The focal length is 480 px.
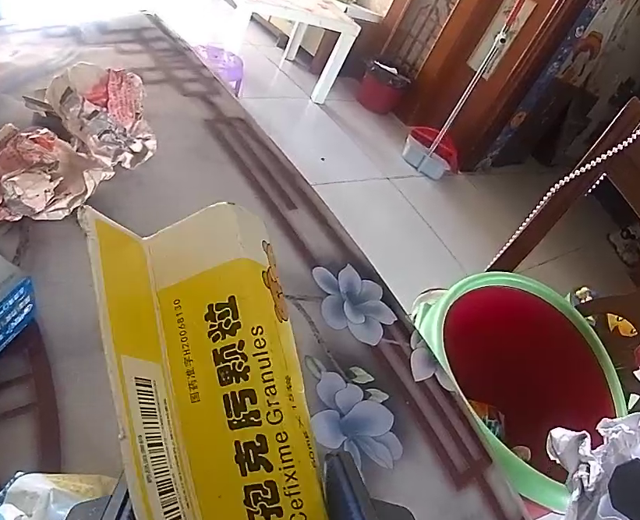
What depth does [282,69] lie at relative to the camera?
235.8 cm

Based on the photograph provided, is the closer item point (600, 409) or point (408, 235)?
point (600, 409)

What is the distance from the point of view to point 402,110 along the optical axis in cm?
242.1

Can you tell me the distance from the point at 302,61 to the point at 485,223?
128.9 cm

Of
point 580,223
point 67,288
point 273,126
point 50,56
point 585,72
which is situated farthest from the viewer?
point 580,223

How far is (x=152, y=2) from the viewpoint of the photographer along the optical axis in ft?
8.24

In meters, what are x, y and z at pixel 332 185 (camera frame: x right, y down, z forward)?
(0.050, -0.279, 1.782)

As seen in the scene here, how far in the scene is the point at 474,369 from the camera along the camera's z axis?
0.52 m

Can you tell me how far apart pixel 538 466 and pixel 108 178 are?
52.1 cm

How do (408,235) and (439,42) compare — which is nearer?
(408,235)

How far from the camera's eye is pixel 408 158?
2.16 m

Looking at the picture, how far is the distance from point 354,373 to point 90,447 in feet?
0.52

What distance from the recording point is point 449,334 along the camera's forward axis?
18.31 inches

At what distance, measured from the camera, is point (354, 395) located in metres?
0.27

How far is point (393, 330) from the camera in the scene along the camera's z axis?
320 mm

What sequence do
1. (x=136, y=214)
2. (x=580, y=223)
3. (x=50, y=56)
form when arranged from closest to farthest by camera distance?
(x=136, y=214), (x=50, y=56), (x=580, y=223)

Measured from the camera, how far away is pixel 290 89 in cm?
221.8

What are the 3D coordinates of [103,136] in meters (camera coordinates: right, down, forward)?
(-0.136, -0.085, 0.283)

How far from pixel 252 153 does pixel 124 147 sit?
0.384ft

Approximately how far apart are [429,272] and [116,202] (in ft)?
4.80

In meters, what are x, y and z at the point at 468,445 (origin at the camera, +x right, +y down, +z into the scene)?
(0.098, 0.112, 0.279)

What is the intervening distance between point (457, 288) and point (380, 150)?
1779 millimetres

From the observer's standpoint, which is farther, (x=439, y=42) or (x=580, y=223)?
(x=580, y=223)
